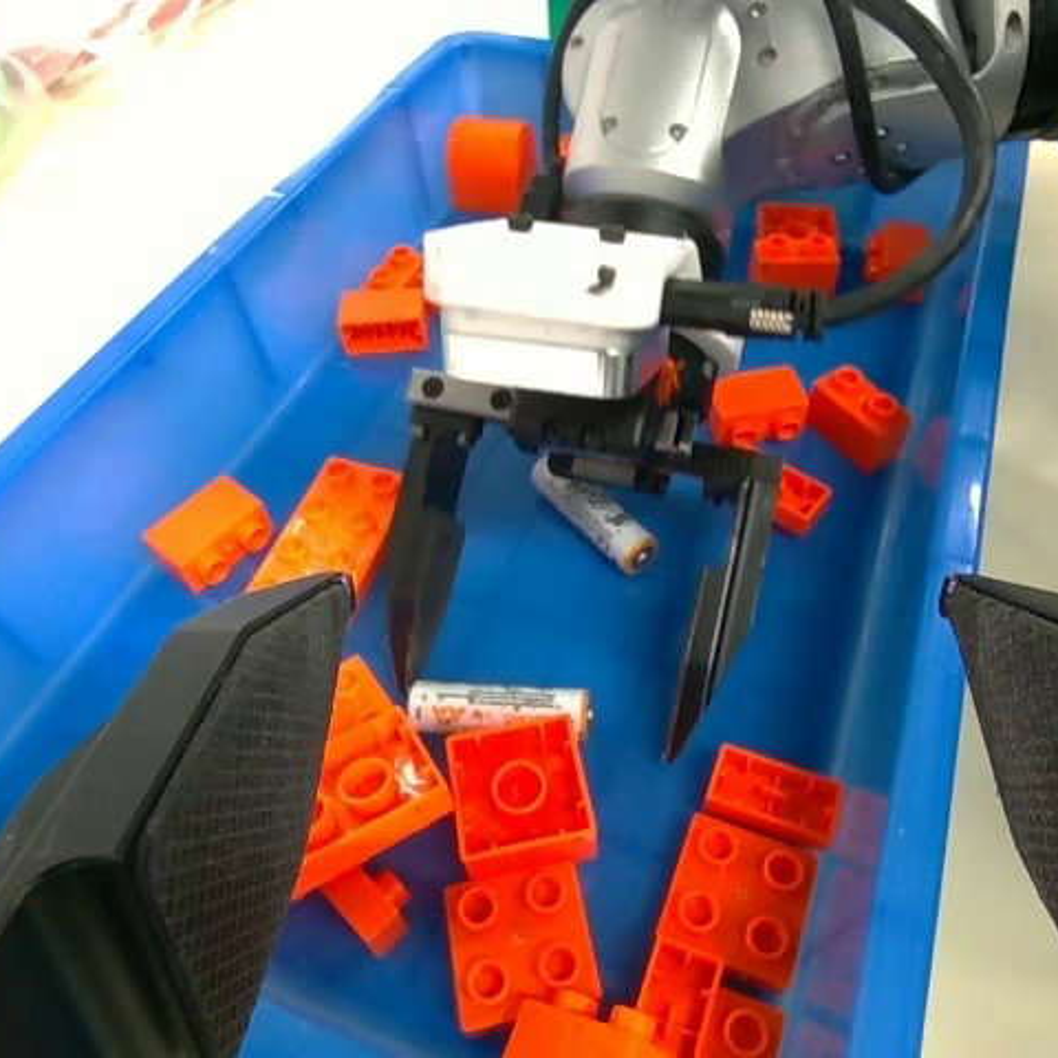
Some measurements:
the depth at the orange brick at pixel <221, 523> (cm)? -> 25.0
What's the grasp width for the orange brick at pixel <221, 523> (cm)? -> 3.0
